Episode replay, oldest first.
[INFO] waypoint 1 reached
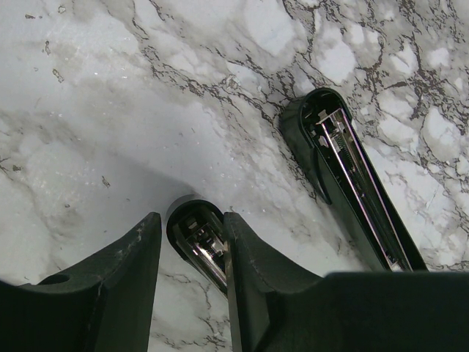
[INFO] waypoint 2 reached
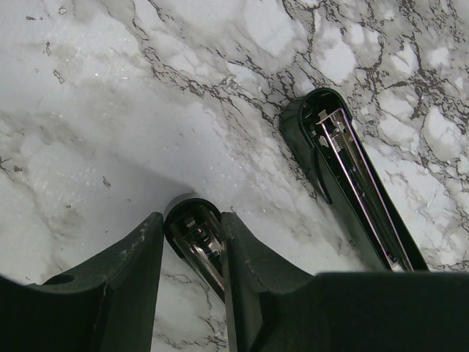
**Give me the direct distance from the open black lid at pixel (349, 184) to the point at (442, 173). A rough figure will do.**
Approx. 95 millimetres.

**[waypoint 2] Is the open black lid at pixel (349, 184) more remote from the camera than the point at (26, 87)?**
Yes.

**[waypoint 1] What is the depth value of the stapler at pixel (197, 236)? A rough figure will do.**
Approx. 153 millimetres.

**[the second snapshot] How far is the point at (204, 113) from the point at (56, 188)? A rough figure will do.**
Approx. 83 millimetres.

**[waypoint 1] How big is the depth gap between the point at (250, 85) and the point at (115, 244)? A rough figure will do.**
Approx. 71 millimetres.

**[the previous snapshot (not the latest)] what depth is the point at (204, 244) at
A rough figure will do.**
Approx. 154 millimetres.

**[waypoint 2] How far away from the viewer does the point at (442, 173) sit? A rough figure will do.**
Approx. 219 millimetres.

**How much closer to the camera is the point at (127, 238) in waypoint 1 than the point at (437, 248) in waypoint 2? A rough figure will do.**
128 millimetres.

